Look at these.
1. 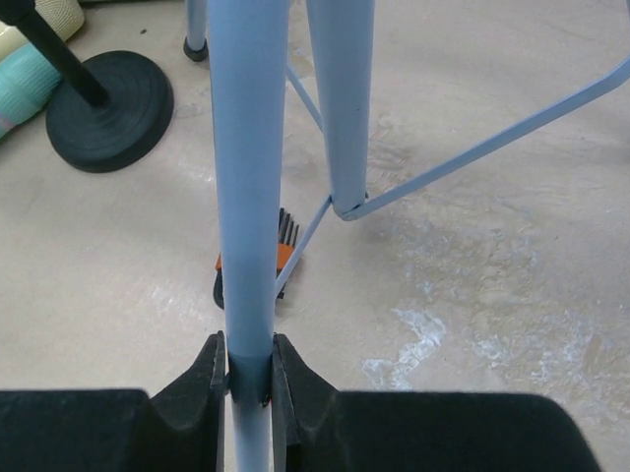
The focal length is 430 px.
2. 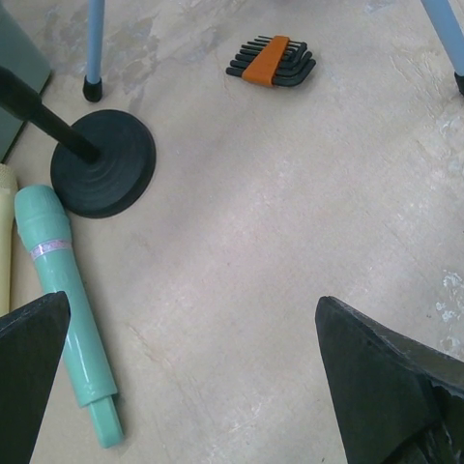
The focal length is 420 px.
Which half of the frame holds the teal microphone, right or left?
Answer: left
